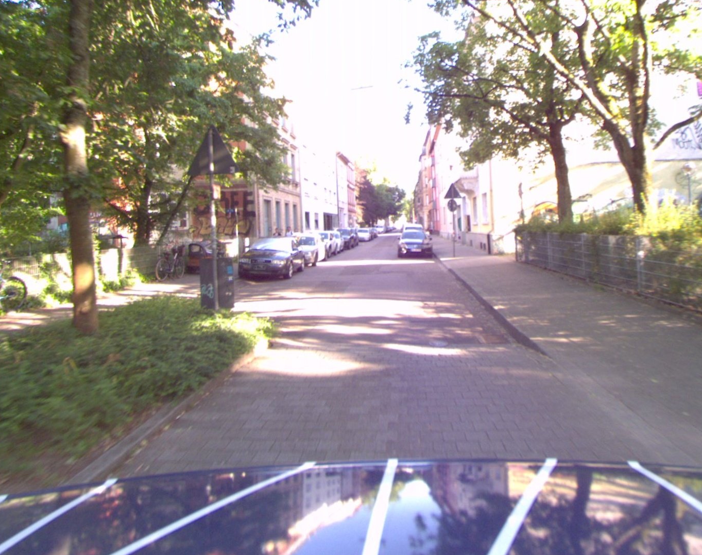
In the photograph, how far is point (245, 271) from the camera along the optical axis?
16.0 meters

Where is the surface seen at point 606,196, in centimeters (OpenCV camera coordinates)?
(1154, -362, 1972)

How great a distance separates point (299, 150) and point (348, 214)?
30.1 metres

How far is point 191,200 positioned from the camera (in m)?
22.8

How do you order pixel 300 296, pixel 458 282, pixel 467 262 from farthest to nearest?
pixel 467 262 > pixel 458 282 > pixel 300 296

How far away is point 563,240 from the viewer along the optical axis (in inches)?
454

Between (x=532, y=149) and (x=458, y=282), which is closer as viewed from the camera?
(x=458, y=282)

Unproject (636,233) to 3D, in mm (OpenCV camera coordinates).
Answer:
(5350, -805, 8238)

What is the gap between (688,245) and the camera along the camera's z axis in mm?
6460

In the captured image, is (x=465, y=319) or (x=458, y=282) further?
(x=458, y=282)

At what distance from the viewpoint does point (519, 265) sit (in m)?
15.9

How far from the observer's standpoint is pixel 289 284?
15.7 metres

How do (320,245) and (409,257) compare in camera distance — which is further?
(409,257)

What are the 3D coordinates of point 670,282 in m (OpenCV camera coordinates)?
(5.06, 0.08, 6.98)

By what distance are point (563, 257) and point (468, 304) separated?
12.7ft

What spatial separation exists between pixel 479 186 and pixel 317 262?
9891mm

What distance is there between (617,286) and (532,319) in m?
3.71

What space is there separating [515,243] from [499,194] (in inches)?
174

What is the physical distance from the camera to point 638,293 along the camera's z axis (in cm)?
800

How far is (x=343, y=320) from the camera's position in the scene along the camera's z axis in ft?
30.2

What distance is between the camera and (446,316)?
9.34m

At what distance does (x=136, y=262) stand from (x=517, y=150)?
45.4ft

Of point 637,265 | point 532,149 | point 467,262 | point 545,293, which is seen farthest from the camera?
point 467,262
